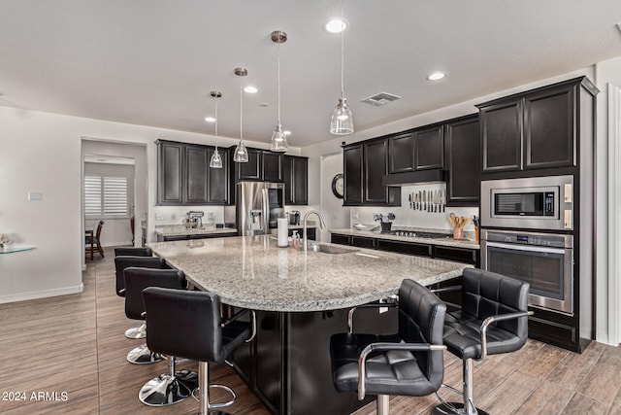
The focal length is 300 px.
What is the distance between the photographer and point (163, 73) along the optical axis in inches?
120

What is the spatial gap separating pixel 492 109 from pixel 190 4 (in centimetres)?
300

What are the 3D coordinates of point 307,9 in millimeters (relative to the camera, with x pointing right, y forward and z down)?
(-23, 2055, -1350)

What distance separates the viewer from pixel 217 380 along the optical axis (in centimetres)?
230

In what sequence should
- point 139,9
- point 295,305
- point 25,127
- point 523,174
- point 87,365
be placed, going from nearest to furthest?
point 295,305 < point 139,9 < point 87,365 < point 523,174 < point 25,127

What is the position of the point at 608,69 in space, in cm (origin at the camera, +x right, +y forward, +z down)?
(282, 285, -130)

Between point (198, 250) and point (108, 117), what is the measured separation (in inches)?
123

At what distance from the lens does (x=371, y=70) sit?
3.03 m

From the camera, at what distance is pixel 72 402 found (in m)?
2.05

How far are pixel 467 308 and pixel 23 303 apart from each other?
549 centimetres

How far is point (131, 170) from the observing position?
9.48 m

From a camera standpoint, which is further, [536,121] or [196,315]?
[536,121]

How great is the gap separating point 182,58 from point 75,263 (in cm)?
382

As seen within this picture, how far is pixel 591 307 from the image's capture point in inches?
111

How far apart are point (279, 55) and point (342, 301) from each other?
2.28 meters

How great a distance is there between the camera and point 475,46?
8.40ft

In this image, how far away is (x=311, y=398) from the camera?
1.72 meters

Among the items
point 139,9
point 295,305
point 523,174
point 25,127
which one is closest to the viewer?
point 295,305

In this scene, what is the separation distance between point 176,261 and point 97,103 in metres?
2.96

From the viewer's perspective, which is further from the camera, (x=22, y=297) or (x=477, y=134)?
(x=22, y=297)

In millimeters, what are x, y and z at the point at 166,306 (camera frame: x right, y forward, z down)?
(-705, 1475, 484)

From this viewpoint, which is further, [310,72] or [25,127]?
[25,127]

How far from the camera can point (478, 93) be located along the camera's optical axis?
12.1 ft
